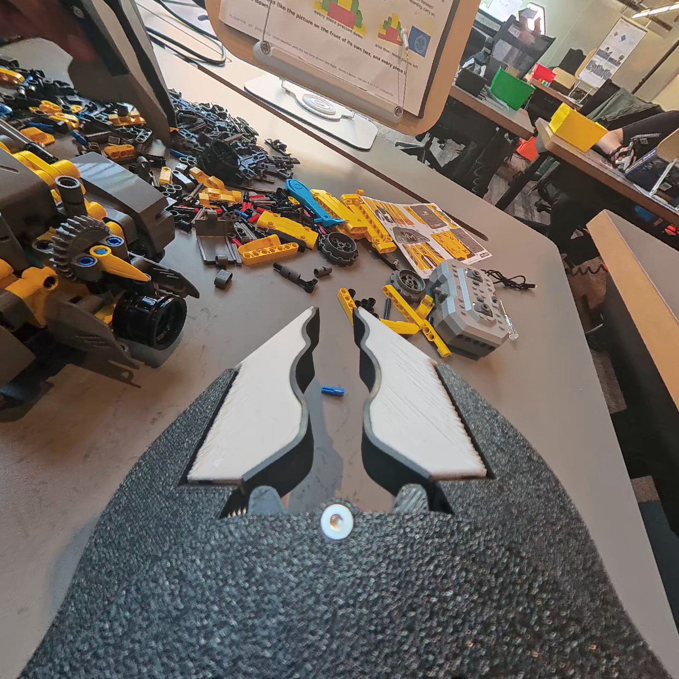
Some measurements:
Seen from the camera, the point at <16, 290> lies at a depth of 111 millimeters.
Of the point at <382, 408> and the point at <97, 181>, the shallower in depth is the point at <382, 408>.
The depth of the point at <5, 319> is 111 millimeters.
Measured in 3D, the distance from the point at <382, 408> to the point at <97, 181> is 186 millimeters.
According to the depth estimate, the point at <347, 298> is 250 millimeters from the camera.
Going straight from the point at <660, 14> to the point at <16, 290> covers 7362 millimeters.
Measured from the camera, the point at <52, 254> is 112 millimeters away.
